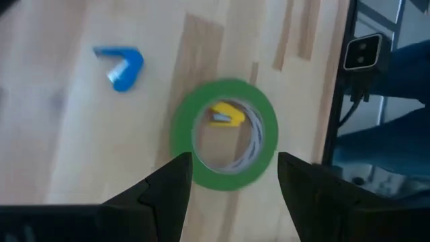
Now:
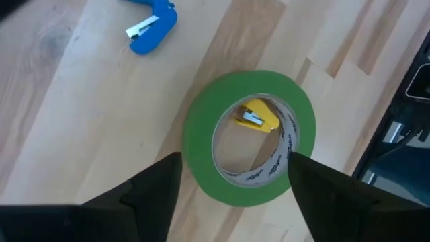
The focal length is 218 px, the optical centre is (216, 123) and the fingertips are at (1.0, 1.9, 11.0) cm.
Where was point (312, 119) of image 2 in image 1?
[269, 108]
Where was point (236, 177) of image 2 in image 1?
[223, 168]
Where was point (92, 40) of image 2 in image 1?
[84, 90]
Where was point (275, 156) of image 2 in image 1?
[251, 144]
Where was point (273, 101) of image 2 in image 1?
[234, 99]
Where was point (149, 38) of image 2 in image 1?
[126, 77]
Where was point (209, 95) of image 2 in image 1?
[182, 108]
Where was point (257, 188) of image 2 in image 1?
[242, 171]
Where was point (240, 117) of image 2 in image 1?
[211, 119]
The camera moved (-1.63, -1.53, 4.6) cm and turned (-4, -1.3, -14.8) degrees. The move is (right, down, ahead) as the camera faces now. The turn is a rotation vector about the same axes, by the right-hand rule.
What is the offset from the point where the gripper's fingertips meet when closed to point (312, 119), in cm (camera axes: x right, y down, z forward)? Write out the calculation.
Same point in image 1: (269, 108)
Lens distortion: small
Without the rotation = (269, 108) rotated by (4, 1.3, 14.8) degrees = (279, 108)
Parallax in x = 279 − 312 = -33 px
Pixels from centre = 279 − 216 = 63 px
Depth = (focal length × move right − pixels from centre × move ahead) / parallax = (218 × (-1.63) − 63 × 4.6) / (-33) = (-355.34 − 289.8) / (-33) = -645.14 / (-33) = 19.5 cm
Right of the camera = (x − centre x) × depth / focal length = (312 − 216) × 19.5 / 218 = 8.6 cm
Down from the camera = (y − centre y) × depth / focal length = (119 − 123) × 19.5 / 218 = -0.4 cm
From the fingertips = (right, down, depth) − fingertips = (8.6, -0.4, 19.5) − (1.0, 1.9, 11.0) = (7.6, -2.3, 8.5) cm
Would closing now pinch that exact spot? no
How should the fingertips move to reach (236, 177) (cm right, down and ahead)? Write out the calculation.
Same point in image 1: (223, 168)
Lens distortion: small
Without the rotation = (223, 168) rotated by (4, 1.3, 14.8) degrees = (218, 153)
Parallax in y = 153 − 177 = -24 px
Pixels from centre = 153 − 123 = 30 px
Depth = (focal length × move down − pixels from centre × move ahead) / parallax = (218 × (-1.53) − 30 × 4.6) / (-24) = (-333.54 − 138) / (-24) = -471.54 / (-24) = 19.6 cm
Right of the camera = (x − centre x) × depth / focal length = (236 − 216) × 19.6 / 218 = 1.8 cm
Down from the camera = (y − centre y) × depth / focal length = (177 − 123) × 19.6 / 218 = 4.9 cm
From the fingertips = (right, down, depth) − fingertips = (1.8, 4.9, 19.6) − (1.0, 1.9, 11.0) = (0.8, 3.0, 8.6) cm
Would closing now pinch that exact spot? no
